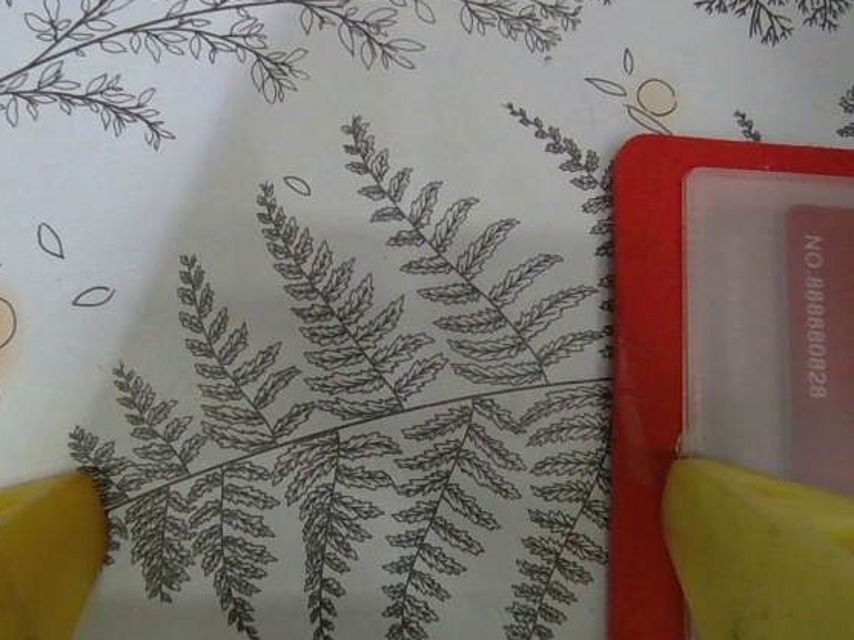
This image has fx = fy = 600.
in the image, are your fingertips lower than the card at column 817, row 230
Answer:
Yes.
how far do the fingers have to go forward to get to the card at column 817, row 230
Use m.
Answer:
0.027 meters.
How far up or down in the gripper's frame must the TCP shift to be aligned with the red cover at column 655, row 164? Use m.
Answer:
Up by 0.044 meters.
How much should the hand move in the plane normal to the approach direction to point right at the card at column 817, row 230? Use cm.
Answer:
Right by 7.6 centimeters / up by 3.4 centimeters.
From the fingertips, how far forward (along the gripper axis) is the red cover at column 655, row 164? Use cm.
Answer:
3.4 centimeters.
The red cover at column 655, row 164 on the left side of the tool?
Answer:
No.
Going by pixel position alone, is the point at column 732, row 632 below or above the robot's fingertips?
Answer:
Below.
